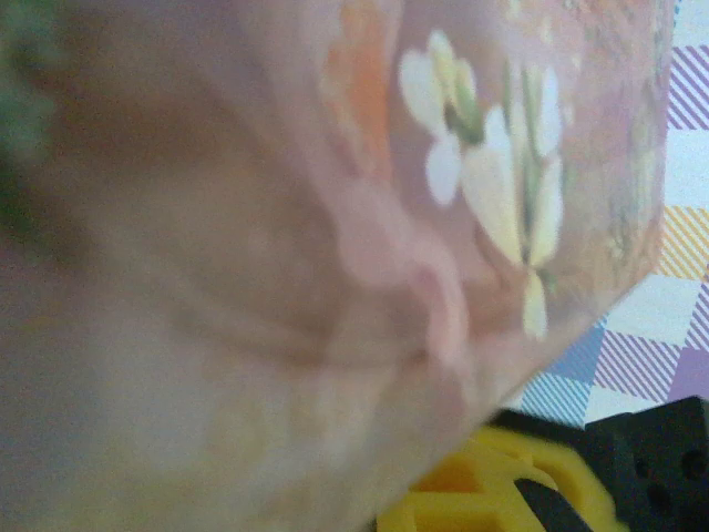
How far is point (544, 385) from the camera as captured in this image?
25.64 inches

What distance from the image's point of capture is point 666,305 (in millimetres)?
545

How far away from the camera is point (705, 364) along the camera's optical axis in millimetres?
539

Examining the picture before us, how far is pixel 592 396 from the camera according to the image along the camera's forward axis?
619 mm

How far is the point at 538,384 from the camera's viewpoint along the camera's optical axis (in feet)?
2.15

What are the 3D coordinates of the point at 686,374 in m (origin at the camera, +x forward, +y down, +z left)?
(0.552, 0.137, -0.434)

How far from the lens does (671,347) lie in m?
0.55

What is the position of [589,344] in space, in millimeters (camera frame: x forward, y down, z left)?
(603, 107, -338)

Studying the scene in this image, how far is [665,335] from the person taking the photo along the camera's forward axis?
0.55 metres

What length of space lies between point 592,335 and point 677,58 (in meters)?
0.35

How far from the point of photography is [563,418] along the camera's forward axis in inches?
25.53

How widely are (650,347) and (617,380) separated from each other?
0.213 feet

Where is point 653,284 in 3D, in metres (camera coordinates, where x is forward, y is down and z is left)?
(0.547, 0.021, -0.388)

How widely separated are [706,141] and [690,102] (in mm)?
47

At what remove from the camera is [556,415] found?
65.3cm

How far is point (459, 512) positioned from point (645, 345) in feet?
2.10
